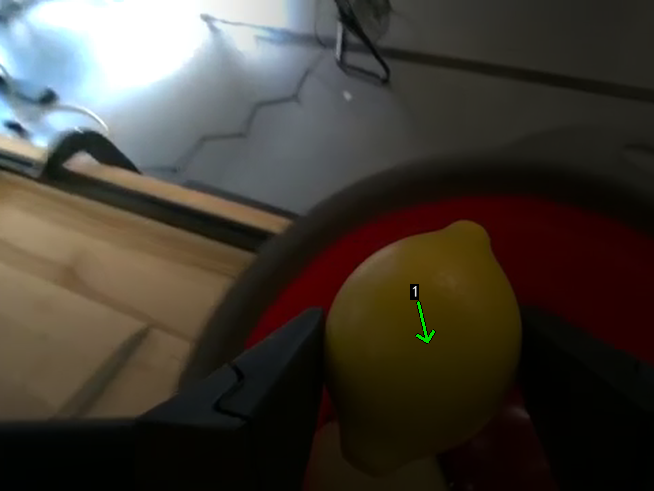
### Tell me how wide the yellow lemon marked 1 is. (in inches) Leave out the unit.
1.6

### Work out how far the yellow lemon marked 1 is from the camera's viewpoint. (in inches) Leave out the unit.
3.2

